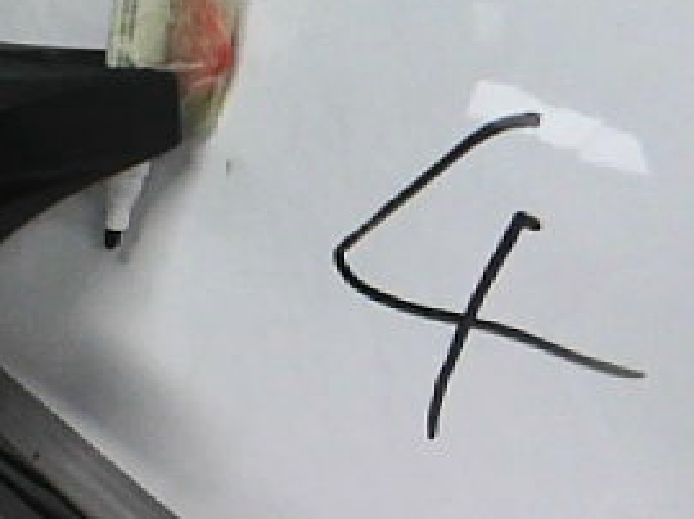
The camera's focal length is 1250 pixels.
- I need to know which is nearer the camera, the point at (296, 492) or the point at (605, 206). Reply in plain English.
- Looking at the point at (296, 492) and the point at (605, 206), the camera sits closer to the point at (605, 206).
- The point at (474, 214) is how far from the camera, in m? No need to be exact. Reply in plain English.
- Looking through the camera, the point at (474, 214) is about 0.30m away.
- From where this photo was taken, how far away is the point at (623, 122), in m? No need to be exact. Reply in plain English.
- The camera sees the point at (623, 122) at a depth of 0.28m.
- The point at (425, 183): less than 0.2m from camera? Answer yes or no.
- No
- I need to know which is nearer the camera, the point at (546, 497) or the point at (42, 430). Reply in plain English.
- Of the point at (546, 497) and the point at (42, 430), the camera is closer to the point at (546, 497).
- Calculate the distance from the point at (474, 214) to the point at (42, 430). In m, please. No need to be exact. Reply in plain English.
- A string stretched from the point at (474, 214) to the point at (42, 430) would measure 0.18m.
